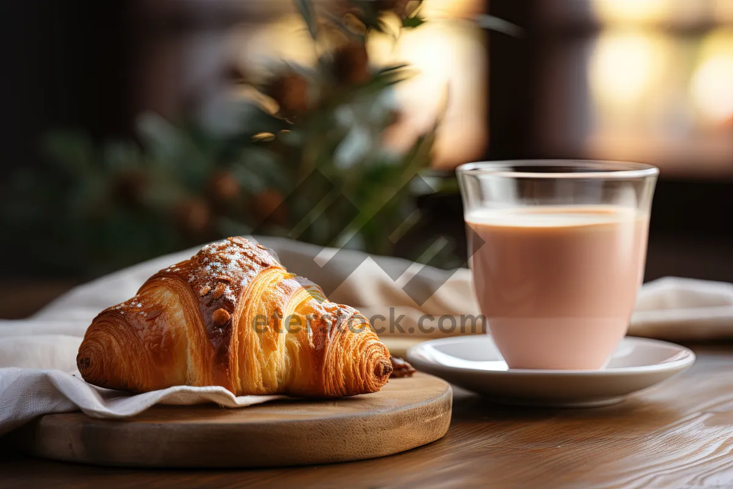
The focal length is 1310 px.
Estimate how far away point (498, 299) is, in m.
0.665
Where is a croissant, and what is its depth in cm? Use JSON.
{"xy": [234, 331], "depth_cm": 56.5}
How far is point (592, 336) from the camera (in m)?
0.656
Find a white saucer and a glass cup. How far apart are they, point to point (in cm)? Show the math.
White saucer: at (550, 386), depth: about 61.5 cm
Glass cup: at (556, 255), depth: about 64.6 cm
Gap in the image plane: about 6.2 cm
Depth gap = 64.6 - 61.5 = 3.1 cm
Straight-line distance = sqrt(gap in the image plane^2 + depth gap^2) = sqrt(6.2^2 + 3.1^2) = 6.9 cm
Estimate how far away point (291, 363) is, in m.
0.576
